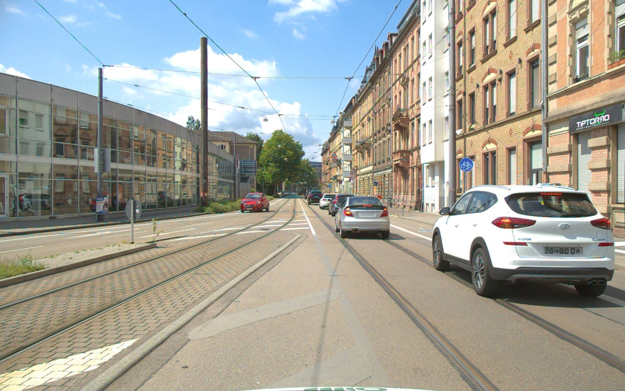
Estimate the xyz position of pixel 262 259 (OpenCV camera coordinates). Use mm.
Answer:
(-1286, 1494, 12190)

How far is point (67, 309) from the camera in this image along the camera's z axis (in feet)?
22.9

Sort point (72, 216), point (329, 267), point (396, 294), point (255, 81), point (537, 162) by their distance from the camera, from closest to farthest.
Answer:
point (396, 294), point (329, 267), point (255, 81), point (537, 162), point (72, 216)

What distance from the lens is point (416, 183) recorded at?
4250 cm

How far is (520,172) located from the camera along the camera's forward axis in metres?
22.6

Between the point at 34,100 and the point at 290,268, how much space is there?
929 inches

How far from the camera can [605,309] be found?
285 inches

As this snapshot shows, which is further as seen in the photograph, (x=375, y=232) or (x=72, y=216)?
(x=72, y=216)

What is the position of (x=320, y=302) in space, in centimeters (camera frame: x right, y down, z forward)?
(3, 151, 754)

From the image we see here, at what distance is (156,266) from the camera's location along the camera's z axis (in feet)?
36.0

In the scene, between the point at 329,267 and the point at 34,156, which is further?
the point at 34,156

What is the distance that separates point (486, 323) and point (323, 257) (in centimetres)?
656

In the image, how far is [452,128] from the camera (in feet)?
97.8

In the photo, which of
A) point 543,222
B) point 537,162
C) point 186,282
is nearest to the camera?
point 543,222

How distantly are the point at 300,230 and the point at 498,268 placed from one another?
1454 centimetres

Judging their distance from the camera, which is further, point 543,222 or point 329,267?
point 329,267

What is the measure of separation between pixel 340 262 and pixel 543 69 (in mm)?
13321

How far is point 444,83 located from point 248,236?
68.8 ft

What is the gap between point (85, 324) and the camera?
6.34 metres

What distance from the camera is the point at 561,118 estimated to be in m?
19.0

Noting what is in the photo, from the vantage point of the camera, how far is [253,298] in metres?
7.78

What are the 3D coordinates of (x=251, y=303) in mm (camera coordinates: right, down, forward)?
(-935, 1500, 7453)

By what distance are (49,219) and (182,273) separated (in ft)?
73.9
